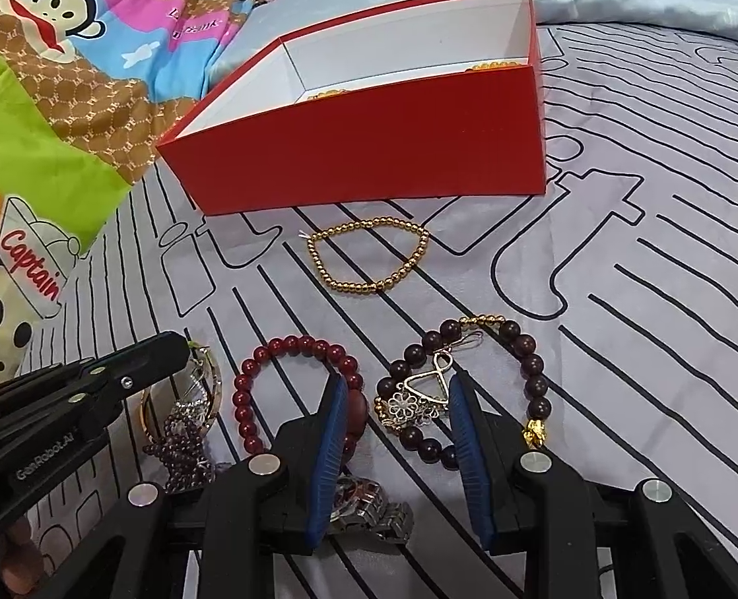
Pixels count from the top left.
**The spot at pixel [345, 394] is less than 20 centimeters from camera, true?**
Yes.

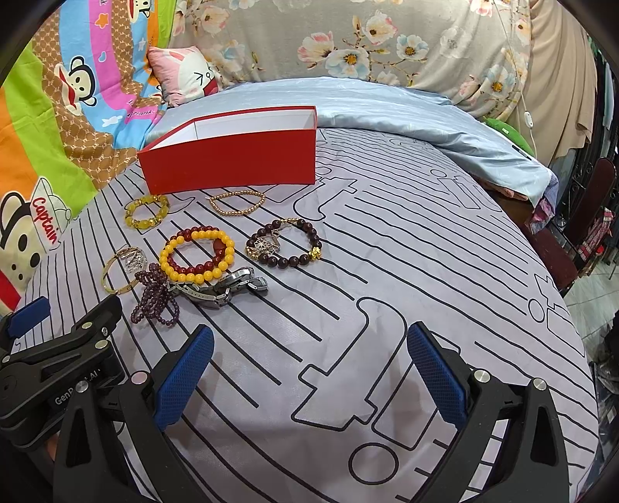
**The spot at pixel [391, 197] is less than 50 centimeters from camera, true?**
Yes.

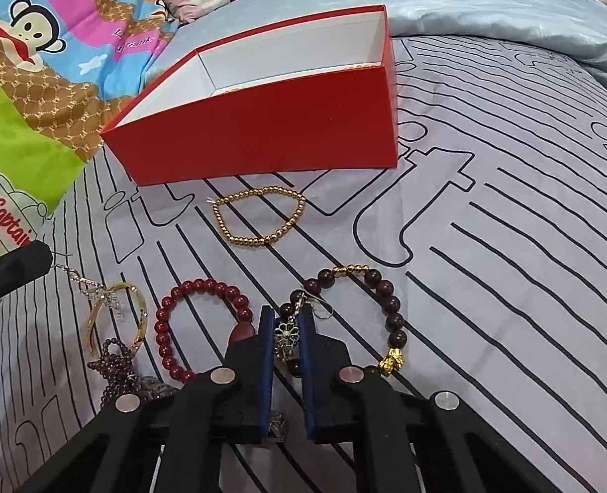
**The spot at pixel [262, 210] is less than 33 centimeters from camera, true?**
Yes.

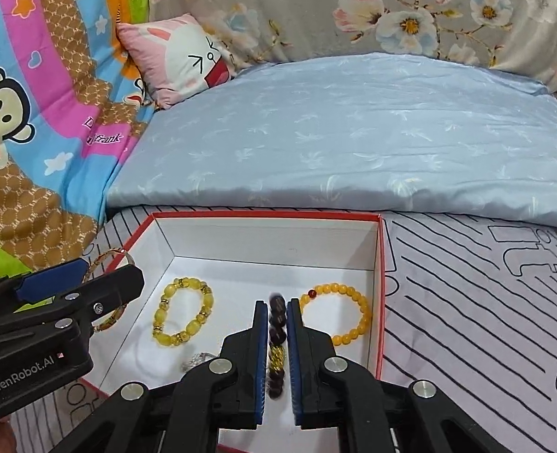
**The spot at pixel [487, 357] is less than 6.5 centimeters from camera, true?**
No.

